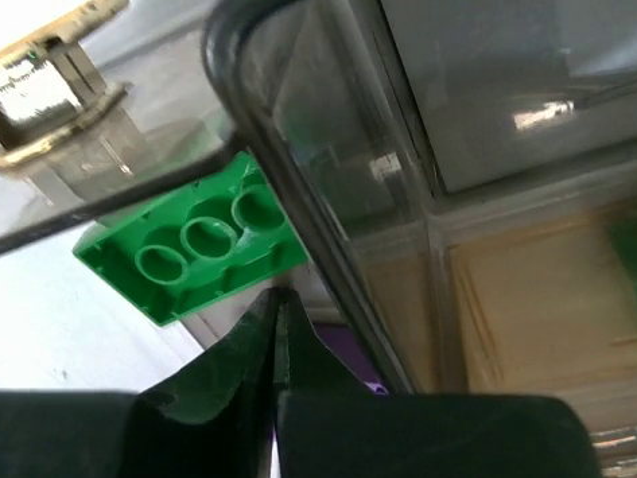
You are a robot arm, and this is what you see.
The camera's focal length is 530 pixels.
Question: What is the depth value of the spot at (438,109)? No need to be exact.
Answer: 12 centimetres

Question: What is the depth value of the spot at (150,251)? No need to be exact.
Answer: 12 centimetres

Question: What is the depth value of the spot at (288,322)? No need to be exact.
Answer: 11 centimetres

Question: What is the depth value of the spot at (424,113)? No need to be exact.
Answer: 12 centimetres

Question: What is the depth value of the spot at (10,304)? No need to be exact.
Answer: 16 centimetres

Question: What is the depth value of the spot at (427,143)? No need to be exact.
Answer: 12 centimetres

